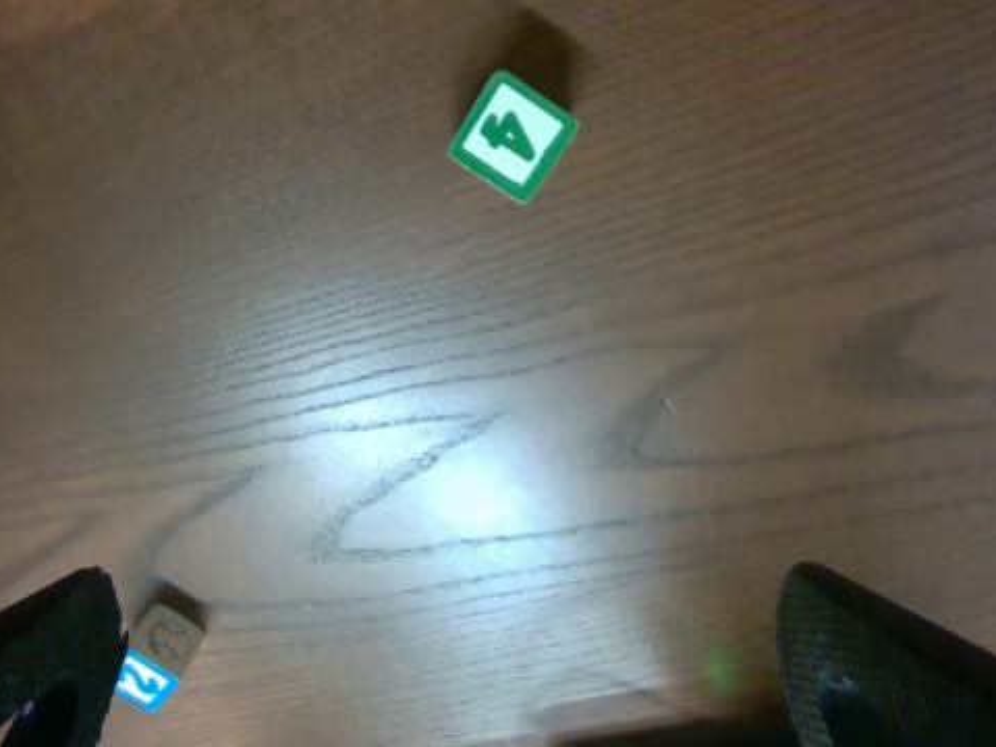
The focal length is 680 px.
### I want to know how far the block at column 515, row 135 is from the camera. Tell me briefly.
20.2 cm or so.

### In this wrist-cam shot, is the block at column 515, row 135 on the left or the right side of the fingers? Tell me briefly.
From what I can see, right.

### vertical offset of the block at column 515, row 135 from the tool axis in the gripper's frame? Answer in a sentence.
Nudge it 5.1 cm up.

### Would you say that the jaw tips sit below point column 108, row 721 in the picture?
No.

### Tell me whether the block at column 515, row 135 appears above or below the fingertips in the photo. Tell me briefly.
In the photo, the block at column 515, row 135 is above the fingertips.

